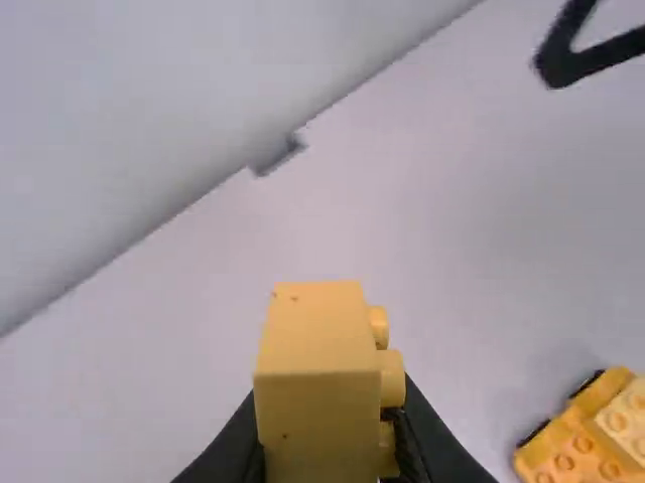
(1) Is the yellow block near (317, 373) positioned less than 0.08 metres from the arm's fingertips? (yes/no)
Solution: yes
